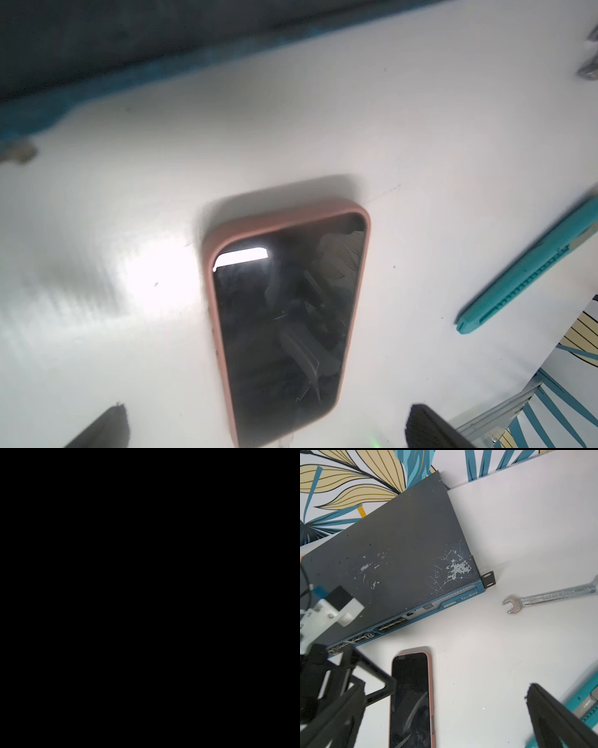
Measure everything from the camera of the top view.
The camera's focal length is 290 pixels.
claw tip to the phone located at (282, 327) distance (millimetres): 45
